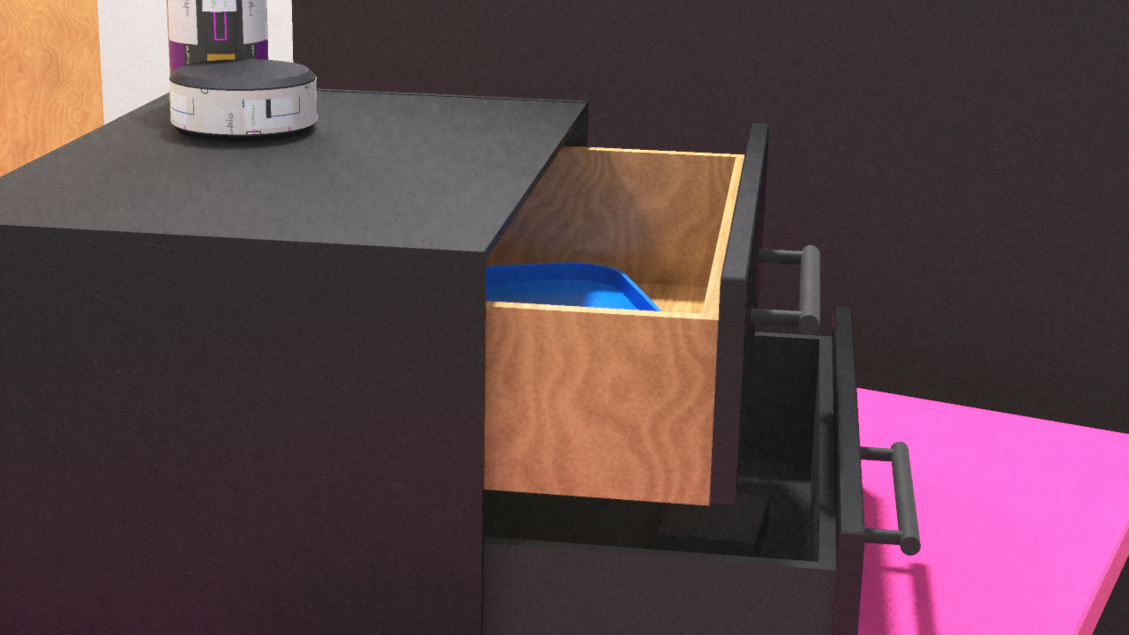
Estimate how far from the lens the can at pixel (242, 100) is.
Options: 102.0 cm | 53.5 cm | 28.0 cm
102.0 cm
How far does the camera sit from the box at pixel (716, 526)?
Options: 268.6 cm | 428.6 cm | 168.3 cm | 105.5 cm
105.5 cm
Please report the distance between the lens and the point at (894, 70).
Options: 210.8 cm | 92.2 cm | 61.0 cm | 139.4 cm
139.4 cm
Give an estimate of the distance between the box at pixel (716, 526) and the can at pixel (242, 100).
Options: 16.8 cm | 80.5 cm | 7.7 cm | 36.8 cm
36.8 cm
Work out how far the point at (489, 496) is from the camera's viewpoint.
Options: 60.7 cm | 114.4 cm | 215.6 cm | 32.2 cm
114.4 cm
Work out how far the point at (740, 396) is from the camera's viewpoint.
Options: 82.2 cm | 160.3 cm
82.2 cm
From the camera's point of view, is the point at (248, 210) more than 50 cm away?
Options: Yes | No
Yes
